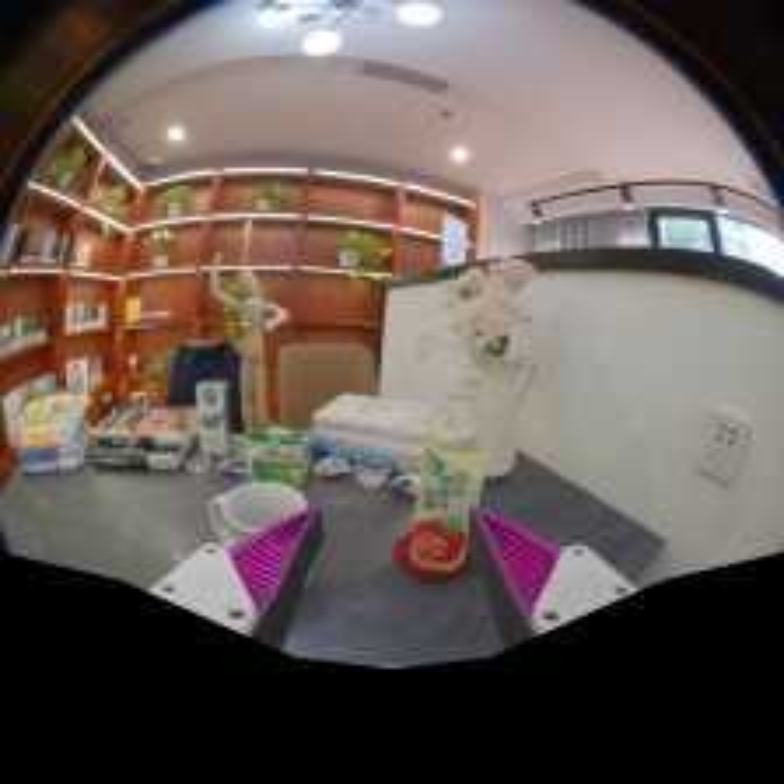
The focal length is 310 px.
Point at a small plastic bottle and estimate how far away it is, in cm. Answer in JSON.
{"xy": [456, 446], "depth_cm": 25.1}
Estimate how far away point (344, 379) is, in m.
1.168
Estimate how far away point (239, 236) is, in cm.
206.7
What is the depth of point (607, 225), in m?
1.722
